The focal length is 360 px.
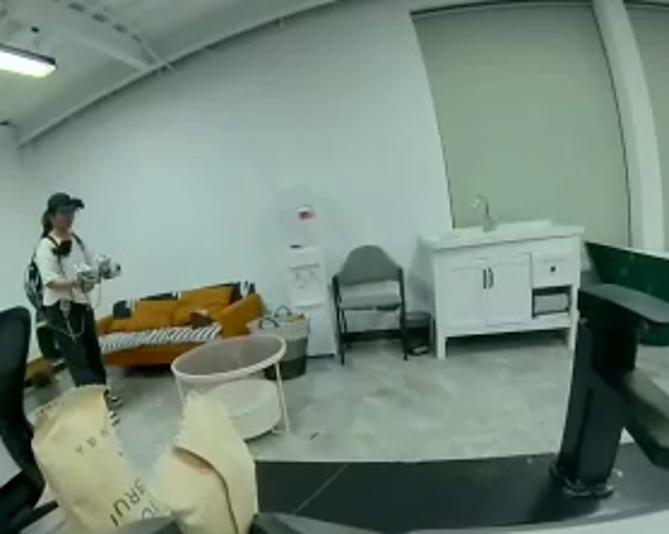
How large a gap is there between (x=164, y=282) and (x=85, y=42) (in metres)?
2.317

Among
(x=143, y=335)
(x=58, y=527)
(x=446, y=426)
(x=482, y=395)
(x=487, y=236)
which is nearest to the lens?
(x=58, y=527)

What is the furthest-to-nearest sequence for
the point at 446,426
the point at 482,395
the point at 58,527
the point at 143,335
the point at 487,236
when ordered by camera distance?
the point at 143,335, the point at 487,236, the point at 482,395, the point at 446,426, the point at 58,527

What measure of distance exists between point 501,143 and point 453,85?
0.600 meters

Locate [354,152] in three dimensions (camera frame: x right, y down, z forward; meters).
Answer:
(0.188, -0.945, 3.108)

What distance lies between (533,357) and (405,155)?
180.0 centimetres

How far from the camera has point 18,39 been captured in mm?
1997

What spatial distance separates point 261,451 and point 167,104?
316.7 centimetres

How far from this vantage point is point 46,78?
2692mm

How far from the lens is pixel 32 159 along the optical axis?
335.2 centimetres

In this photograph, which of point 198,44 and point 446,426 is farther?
point 198,44

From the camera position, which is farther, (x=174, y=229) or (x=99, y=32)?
(x=174, y=229)

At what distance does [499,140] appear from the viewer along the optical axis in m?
3.073

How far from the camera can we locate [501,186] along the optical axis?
3.118m

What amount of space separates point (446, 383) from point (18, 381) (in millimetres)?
2359

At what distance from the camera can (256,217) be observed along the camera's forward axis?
3.263 m

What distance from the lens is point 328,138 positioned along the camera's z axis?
3111 mm

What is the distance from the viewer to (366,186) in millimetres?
3137

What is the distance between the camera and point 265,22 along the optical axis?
9.396ft

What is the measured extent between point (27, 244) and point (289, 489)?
446.3 centimetres

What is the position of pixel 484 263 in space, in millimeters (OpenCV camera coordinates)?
(1045, -42, 2609)

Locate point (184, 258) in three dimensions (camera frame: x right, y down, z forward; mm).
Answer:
(-1452, -115, 3380)

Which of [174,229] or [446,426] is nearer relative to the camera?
[446,426]
